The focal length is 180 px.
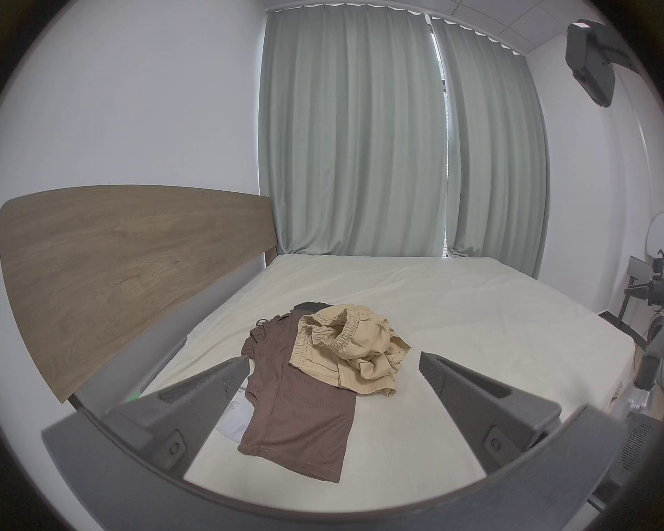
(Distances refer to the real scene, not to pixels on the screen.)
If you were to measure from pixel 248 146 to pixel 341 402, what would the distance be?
1.510 meters

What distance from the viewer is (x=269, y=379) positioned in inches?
12.45

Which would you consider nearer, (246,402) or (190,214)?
(246,402)

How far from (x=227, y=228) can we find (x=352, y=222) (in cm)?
95.2

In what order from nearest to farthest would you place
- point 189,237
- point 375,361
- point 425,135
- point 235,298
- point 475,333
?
point 375,361 < point 475,333 < point 189,237 < point 235,298 < point 425,135

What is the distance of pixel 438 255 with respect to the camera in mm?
1470

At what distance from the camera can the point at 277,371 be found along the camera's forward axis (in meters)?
0.338

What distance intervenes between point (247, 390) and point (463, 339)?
0.603m

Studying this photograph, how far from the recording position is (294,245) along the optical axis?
58.00 inches

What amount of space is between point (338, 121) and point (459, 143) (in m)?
1.009

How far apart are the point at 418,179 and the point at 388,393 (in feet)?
4.739

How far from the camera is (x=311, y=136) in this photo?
122.1 centimetres

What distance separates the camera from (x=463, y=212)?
132.9 cm

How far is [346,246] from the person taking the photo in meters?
1.504

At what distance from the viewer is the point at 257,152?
4.062ft

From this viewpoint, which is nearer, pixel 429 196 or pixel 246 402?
pixel 246 402

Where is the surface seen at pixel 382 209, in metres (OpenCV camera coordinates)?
(0.404, -0.442, 1.392)

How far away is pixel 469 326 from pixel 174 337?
1001 millimetres

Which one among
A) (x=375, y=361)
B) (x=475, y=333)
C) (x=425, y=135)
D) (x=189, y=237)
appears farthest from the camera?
(x=425, y=135)

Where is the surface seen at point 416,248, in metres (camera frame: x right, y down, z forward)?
(0.720, -0.145, 1.476)

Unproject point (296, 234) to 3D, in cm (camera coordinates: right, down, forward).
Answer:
(-28.3, -24.8, 145.3)

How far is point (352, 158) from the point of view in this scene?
1258 millimetres

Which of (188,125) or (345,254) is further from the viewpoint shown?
(345,254)
